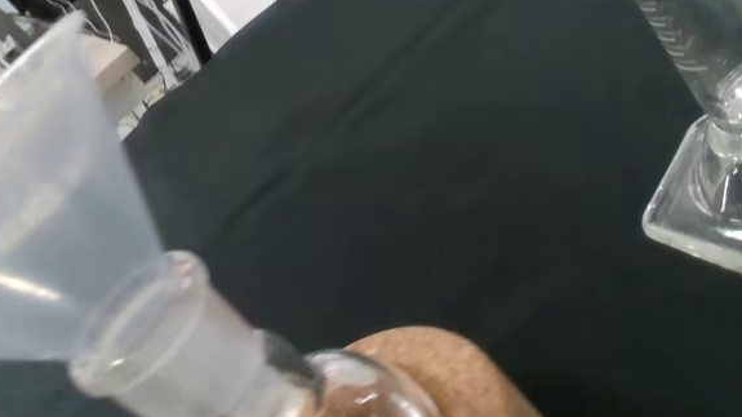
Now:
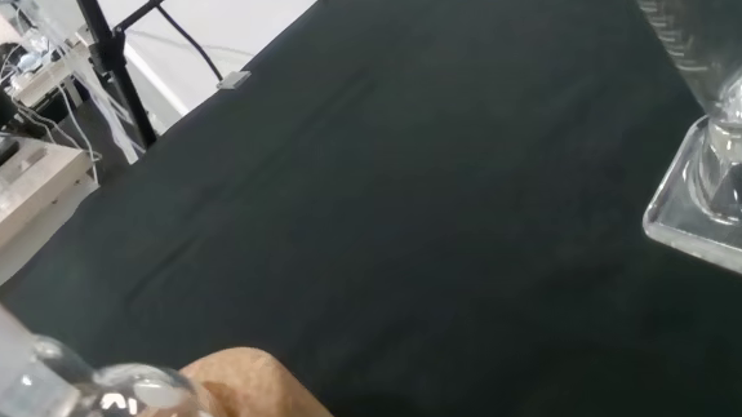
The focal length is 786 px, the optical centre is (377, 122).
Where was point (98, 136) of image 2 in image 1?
[116, 18]
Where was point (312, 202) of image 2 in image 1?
[430, 141]
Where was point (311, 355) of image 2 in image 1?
[469, 320]
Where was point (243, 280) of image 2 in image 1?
[363, 222]
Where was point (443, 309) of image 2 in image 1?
[629, 289]
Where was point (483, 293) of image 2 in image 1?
[679, 277]
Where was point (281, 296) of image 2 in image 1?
[415, 246]
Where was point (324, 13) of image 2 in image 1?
out of view
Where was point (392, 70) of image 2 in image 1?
out of view
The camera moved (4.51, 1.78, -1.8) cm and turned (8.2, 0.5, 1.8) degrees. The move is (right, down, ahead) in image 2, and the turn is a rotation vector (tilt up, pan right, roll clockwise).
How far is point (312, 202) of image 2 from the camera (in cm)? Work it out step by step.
Same point in image 1: (430, 141)
Lens distortion: small
Without the rotation = (430, 141) rotated by (-8.2, -0.5, -1.8) degrees = (426, 253)
Shift in x = 426 - 312 = 114 px
Pixels from centre = 426 - 377 = 49 px
Depth = (focal length * move right - pixels from centre * move ahead) / shift = (786 * 4.51 - 49 * (-1.8)) / 114 = (3544.86 - (-88.2)) / 114 = 3633.06 / 114 = 31.9 cm
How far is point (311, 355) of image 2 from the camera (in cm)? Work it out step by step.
Same point in image 1: (469, 320)
Lens distortion: small
Without the rotation = (469, 320) rotated by (-8.2, -0.5, -1.8) degrees = (475, 442)
Shift in x = 475 - 311 = 164 px
Pixels from centre = 475 - 377 = 98 px
Depth = (focal length * move right - pixels from centre * move ahead) / shift = (786 * 4.51 - 98 * (-1.8)) / 164 = (3544.86 - (-176.4)) / 164 = 3721.26 / 164 = 22.7 cm
